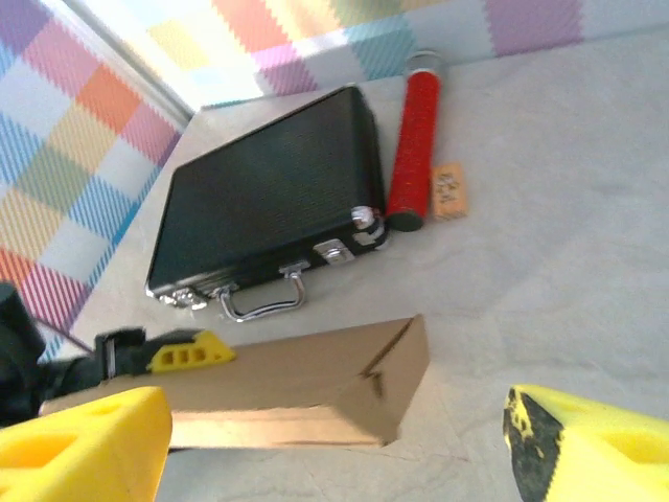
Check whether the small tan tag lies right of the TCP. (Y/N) Y
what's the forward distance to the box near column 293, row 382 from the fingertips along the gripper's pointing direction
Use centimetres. About 10.3 cm
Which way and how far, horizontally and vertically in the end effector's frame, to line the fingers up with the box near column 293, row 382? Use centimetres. Left 2.2 cm and down 9.1 cm
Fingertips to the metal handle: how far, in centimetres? About 36.8 cm
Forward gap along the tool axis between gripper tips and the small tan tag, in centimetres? About 31.9 cm
